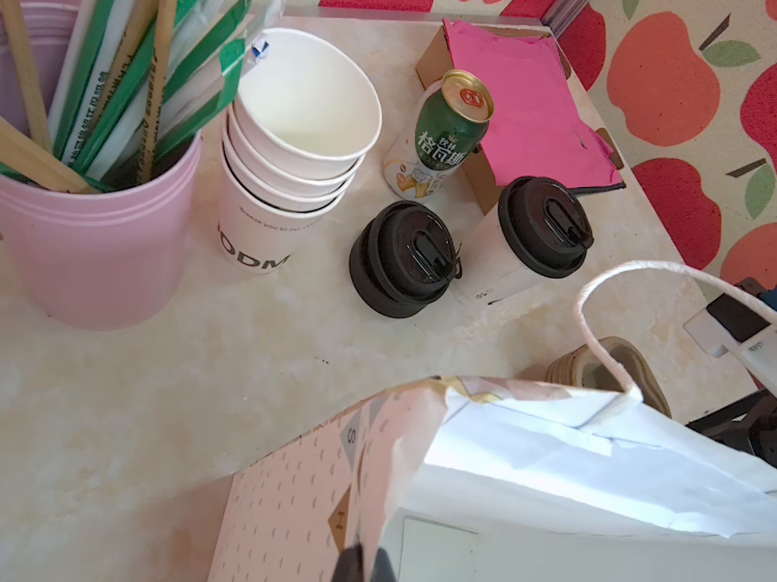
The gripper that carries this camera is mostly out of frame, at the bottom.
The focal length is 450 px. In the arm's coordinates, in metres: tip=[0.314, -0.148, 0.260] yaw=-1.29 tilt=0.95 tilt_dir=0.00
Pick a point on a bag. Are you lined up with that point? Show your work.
Bag: at (369, 556)
Spot straight below the gripper: (243, 551)
Gap right in the picture ≈ -0.001 m
Gap up in the picture ≈ 0.002 m
Picture right, in the arm's axes = (cos(yaw), sin(yaw)) = (cos(-1.29), sin(-1.29)) = (0.277, -0.961)
Picture up, in the arm's axes = (-sin(yaw), cos(yaw)) = (0.961, 0.277)
Move = gap right × picture right + gap up × picture up = -0.001 × (0.277, -0.961) + 0.002 × (0.961, 0.277) = (0.002, 0.002) m
Target = tip + move = (0.314, -0.148) + (0.002, 0.002) = (0.316, -0.146) m
Distance to move = √(0.002² + 0.002²) = 0.003 m
Lined up (within 0.02 m)? 0.003 < 0.02, so yes
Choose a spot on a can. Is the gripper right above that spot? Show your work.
Can: at (436, 141)
Spot straight below the gripper: (243, 551)
Gap right in the picture ≈ 0.141 m
Gap up in the picture ≈ 0.306 m
Picture right, in the arm's axes = (cos(yaw), sin(yaw)) = (cos(-1.29), sin(-1.29)) = (0.277, -0.961)
Picture up, in the arm's axes = (-sin(yaw), cos(yaw)) = (0.961, 0.277)
Move = gap right × picture right + gap up × picture up = 0.141 × (0.277, -0.961) + 0.306 × (0.961, 0.277) = (0.333, -0.051) m
Target = tip + move = (0.314, -0.148) + (0.333, -0.051) = (0.647, -0.199) m
Distance to move = √(0.333² + (-0.051)²) = 0.337 m
Lined up (within 0.02 m)? 0.337 ≥ 0.02, so no
